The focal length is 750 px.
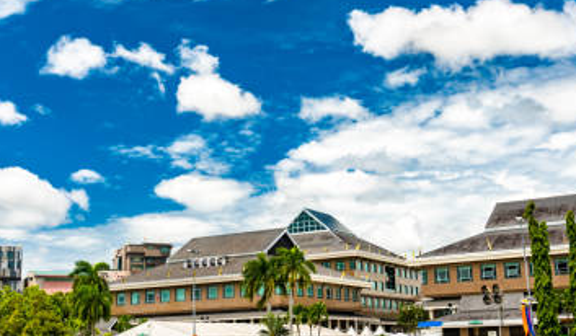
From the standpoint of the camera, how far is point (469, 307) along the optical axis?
7677cm

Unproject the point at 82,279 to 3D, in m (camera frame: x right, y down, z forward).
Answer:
(-17.83, 9.72, 65.34)

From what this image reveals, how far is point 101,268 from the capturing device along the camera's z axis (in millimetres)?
67335

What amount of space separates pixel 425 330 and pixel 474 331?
734 centimetres

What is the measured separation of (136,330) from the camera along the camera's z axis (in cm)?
5526

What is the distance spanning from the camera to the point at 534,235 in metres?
60.0

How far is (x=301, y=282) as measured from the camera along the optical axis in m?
68.0

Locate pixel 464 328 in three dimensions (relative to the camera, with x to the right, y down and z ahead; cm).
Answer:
(1759, 1604, 7419)

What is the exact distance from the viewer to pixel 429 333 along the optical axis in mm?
64898

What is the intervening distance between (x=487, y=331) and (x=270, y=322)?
21819mm

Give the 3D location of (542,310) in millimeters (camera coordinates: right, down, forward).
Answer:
(19227, 10787, 56066)

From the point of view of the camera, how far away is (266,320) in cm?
6821

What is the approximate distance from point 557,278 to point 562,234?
5.12 metres

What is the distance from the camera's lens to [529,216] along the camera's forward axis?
59747 millimetres

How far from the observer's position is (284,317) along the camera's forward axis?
7615 cm
